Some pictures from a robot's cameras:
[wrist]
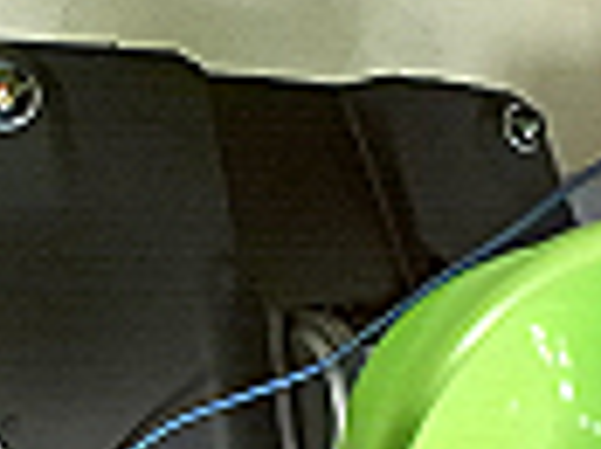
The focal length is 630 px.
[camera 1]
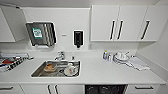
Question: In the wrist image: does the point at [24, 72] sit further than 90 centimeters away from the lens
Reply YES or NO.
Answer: NO.

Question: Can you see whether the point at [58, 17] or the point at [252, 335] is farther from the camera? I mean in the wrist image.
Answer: point at [58, 17]

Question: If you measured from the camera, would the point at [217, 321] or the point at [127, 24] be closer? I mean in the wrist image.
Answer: point at [217, 321]

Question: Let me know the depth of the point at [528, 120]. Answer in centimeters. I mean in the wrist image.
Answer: 72.9

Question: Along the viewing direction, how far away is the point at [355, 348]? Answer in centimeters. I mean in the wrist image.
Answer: 40.6

